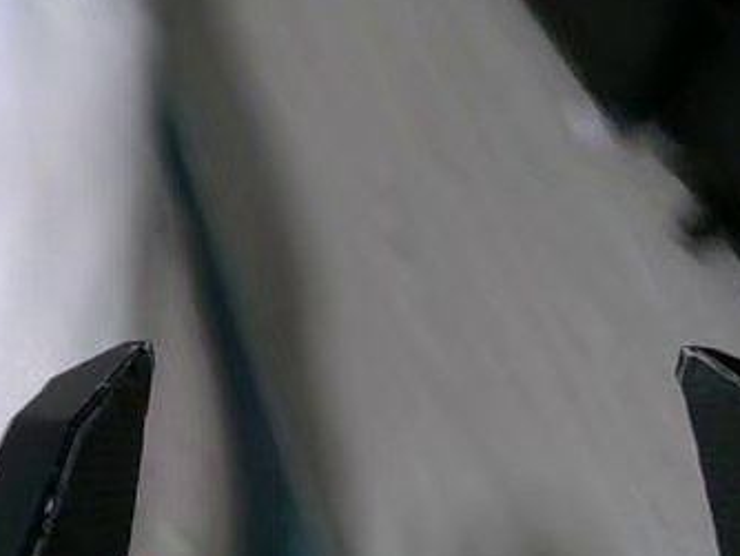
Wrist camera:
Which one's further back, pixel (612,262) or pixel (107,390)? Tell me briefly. When pixel (612,262) and pixel (107,390) are compared by camera distance, the farther is pixel (612,262).
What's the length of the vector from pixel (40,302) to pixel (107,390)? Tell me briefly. From pixel (40,302) to pixel (107,390) it is 187 mm.
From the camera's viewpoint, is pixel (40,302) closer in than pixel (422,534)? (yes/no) Yes.
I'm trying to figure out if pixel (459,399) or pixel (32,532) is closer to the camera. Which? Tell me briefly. Between pixel (459,399) and pixel (32,532), the one closer to the camera is pixel (32,532).
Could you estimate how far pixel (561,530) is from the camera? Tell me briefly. Seen from the camera, pixel (561,530) lies at a depth of 765 mm.
